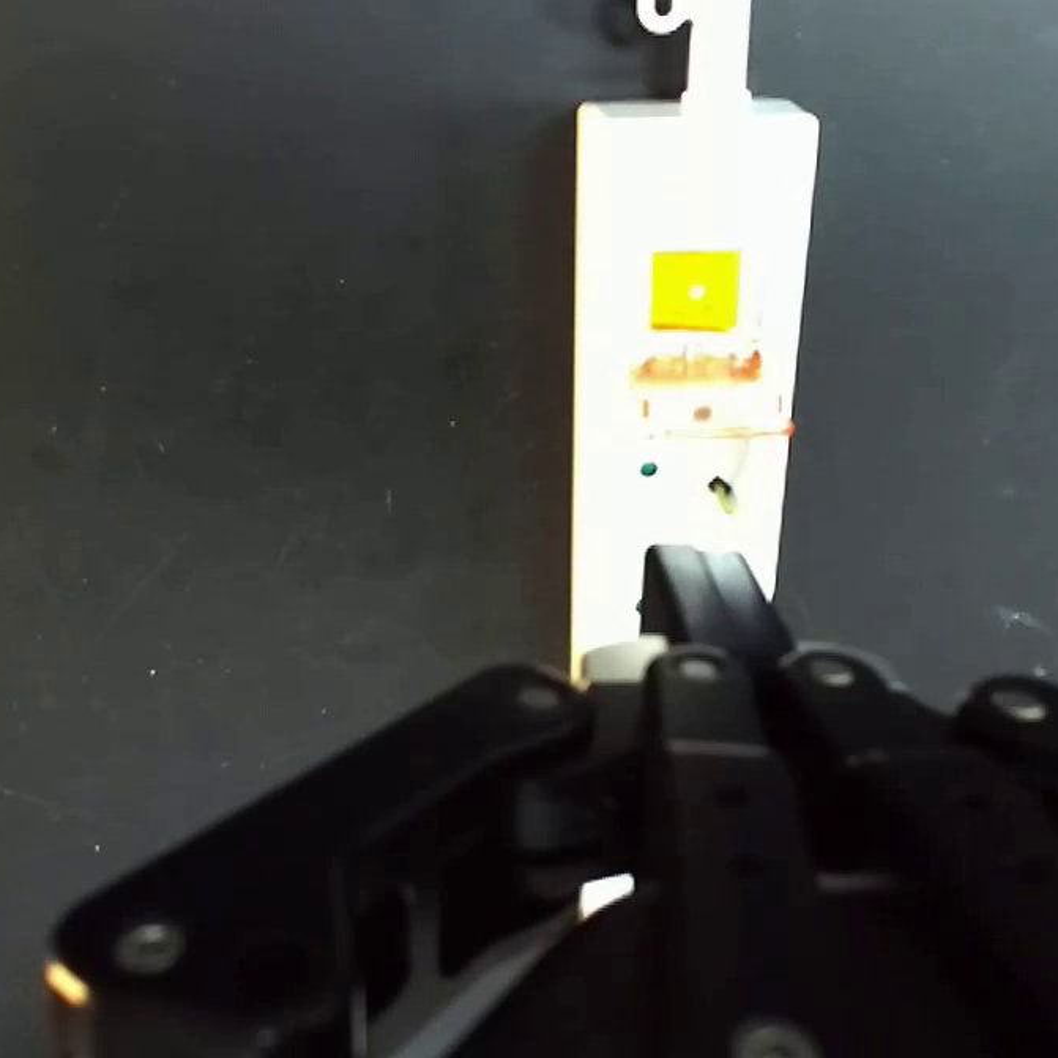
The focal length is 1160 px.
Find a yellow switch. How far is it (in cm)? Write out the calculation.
Location: (692, 271)
Edge pixels: (651, 291), (737, 291)
Size in the image = 737 − 651 = 86 px
True size ≈ 2.0 cm
Depth = focal length × true size ÷ size in the image = 1160 × 2.0 ÷ 86 = 27.0 cm
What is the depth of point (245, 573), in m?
0.339
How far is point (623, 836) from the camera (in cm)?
12.5
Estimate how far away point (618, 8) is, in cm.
27.8
